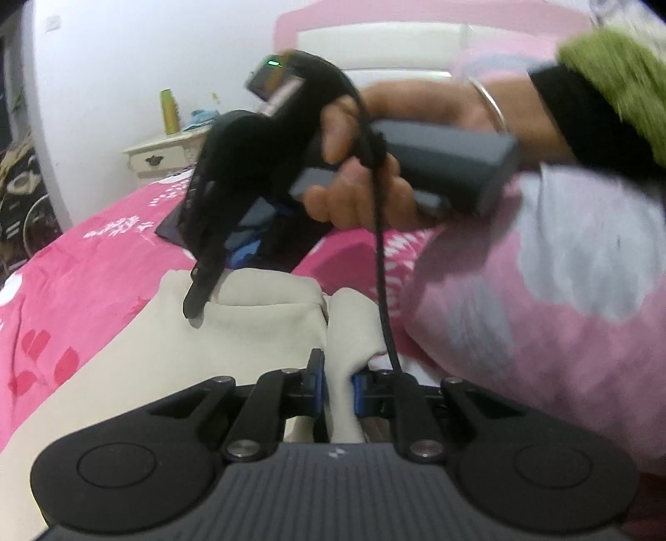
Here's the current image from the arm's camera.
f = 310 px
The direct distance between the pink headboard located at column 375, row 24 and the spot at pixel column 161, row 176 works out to 113.5cm.
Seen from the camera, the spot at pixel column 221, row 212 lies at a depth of 15.8cm.
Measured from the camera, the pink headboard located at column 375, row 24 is 80.6cm away.
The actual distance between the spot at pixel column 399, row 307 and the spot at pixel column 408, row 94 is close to 15.1cm.
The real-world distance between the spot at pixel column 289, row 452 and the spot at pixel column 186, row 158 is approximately 135.8cm.
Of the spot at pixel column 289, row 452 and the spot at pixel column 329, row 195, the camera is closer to the spot at pixel column 289, row 452.
